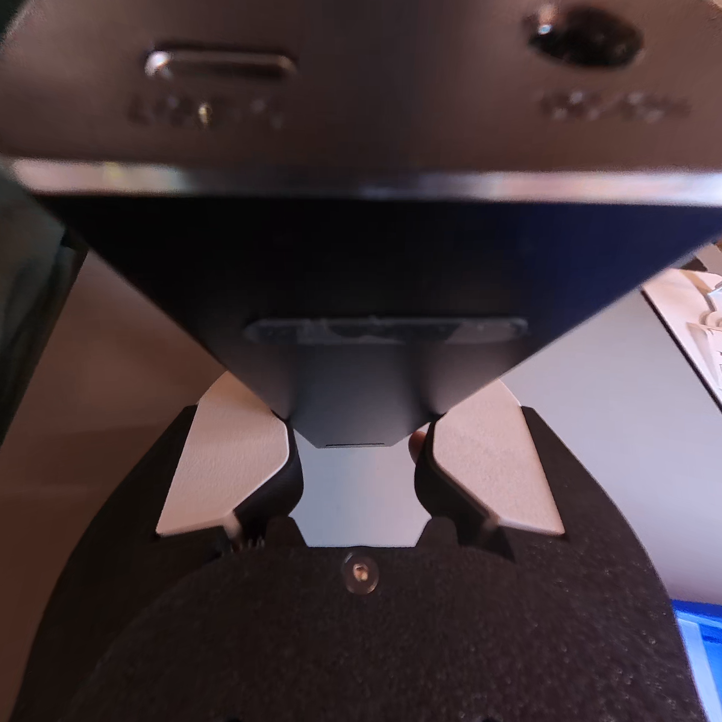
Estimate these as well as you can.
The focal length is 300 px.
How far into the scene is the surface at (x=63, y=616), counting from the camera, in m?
Roughly 0.05 m from the viewpoint.

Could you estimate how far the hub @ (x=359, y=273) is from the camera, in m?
Depth: 0.03 m.

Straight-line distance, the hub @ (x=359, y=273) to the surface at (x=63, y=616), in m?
I get 0.07 m.

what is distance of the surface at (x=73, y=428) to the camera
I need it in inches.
It's about 7 in away.

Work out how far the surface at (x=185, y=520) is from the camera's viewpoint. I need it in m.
The camera is 0.06 m from the surface at (x=185, y=520).

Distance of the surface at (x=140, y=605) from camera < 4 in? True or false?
true

